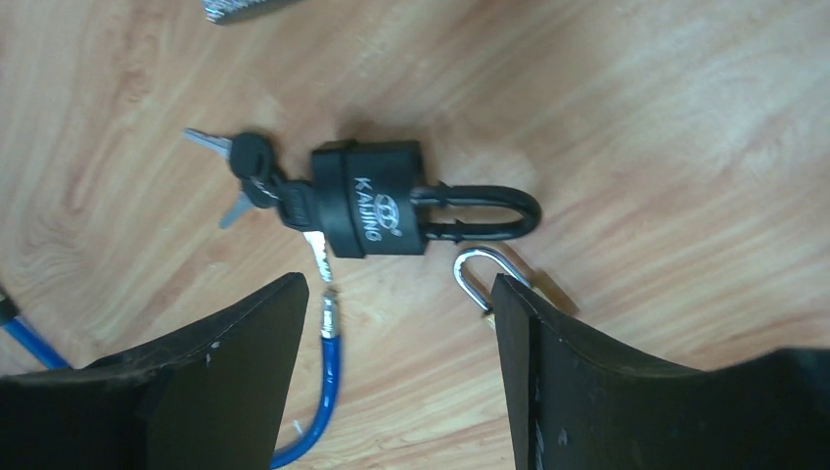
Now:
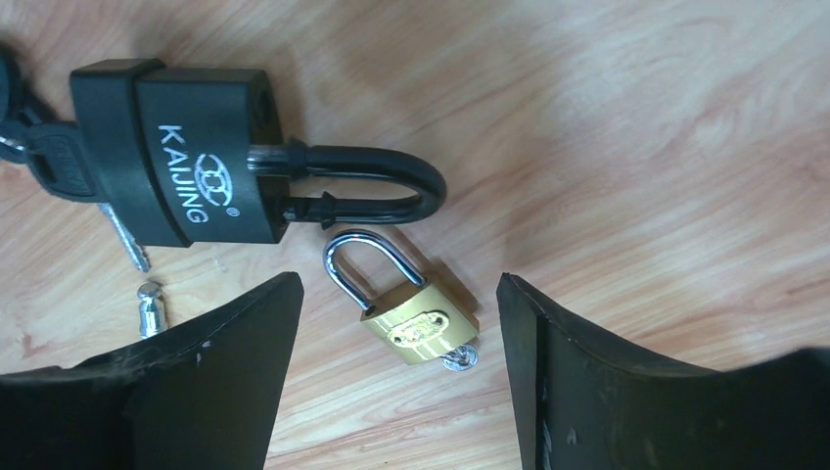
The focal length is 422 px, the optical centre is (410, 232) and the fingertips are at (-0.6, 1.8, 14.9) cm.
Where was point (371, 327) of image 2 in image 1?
[488, 327]
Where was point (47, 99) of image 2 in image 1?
[283, 167]
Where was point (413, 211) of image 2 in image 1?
[518, 230]
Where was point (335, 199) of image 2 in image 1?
[463, 224]
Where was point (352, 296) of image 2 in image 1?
[476, 300]
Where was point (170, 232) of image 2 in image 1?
[356, 248]
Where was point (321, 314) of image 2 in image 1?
[450, 316]
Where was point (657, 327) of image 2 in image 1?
[744, 330]
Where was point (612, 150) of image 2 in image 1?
[674, 178]
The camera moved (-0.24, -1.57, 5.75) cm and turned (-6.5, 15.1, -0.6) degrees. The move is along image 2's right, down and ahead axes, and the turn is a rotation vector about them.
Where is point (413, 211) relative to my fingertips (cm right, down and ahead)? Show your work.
Match in image 1: (518, 230)
Lens distortion: small
With the camera's turn undone = (518, 230) rotated by (6.5, -15.1, 0.6) degrees = (405, 183)
Parallax in y = 183 - 211 = -28 px
Pixels from centre = 183 - 232 = -49 px
Depth = (focal length · move down - pixels from centre · move ahead) / parallax = (422 · (-1.57) - (-49) · 5.75) / (-28) = (-662.54 - (-281.75)) / (-28) = -380.79 / (-28) = 13.6 cm
Right of the camera = (x - centre x) · depth / focal length = (413 - 410) · 13.6 / 422 = 0.1 cm
Down from the camera = (y - centre y) · depth / focal length = (211 - 232) · 13.6 / 422 = -0.7 cm
Offset = (right, down, depth) - fingertips = (0.1, -0.7, 13.6) - (-0.6, 1.8, 14.9) = (0.7, -2.5, -1.3) cm
If I closed now, would that point be between the fingertips? no
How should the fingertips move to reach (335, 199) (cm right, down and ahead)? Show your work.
Match in image 1: (463, 224)
Lens distortion: small
With the camera's turn undone = (463, 224) rotated by (6.5, -15.1, 0.6) degrees = (351, 175)
Parallax in y = 175 - 199 = -24 px
Pixels from centre = 175 - 232 = -57 px
Depth = (focal length · move down - pixels from centre · move ahead) / parallax = (422 · (-1.57) - (-57) · 5.75) / (-24) = (-662.54 - (-327.75)) / (-24) = -334.79 / (-24) = 13.9 cm
Right of the camera = (x - centre x) · depth / focal length = (335 - 410) · 13.9 / 422 = -2.5 cm
Down from the camera = (y - centre y) · depth / focal length = (199 - 232) · 13.9 / 422 = -1.1 cm
Offset = (right, down, depth) - fingertips = (-2.5, -1.1, 13.9) - (-0.6, 1.8, 14.9) = (-1.9, -2.9, -1.0) cm
If I closed now, would that point be between the fingertips? no
